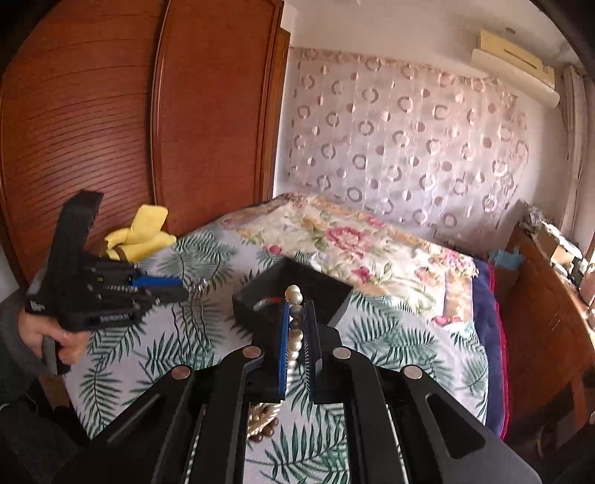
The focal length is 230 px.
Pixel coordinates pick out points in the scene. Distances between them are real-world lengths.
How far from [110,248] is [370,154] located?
6.543 ft

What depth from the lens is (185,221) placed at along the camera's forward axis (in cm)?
103.3

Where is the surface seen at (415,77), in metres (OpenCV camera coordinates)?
(0.998, -1.449, 1.309)

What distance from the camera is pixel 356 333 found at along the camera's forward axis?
325mm

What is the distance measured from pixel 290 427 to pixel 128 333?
10.45 inches

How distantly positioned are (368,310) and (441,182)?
5.928ft

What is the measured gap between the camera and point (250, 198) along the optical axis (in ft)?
4.693

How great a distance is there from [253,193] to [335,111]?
1.178 meters

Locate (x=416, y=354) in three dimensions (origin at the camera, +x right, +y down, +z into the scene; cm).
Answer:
(18.3, 15.8, 29.0)

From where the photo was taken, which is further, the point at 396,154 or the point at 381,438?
the point at 396,154

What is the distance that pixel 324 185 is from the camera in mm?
2202

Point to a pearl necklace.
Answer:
(295, 328)

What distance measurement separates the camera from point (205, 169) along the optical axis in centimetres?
102.8

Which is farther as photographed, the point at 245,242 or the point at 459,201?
the point at 459,201

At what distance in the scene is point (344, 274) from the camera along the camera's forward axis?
0.903 m

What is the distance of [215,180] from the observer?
1.117m

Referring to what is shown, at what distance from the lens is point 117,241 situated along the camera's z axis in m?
0.530

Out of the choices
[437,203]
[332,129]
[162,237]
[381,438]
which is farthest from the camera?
[332,129]
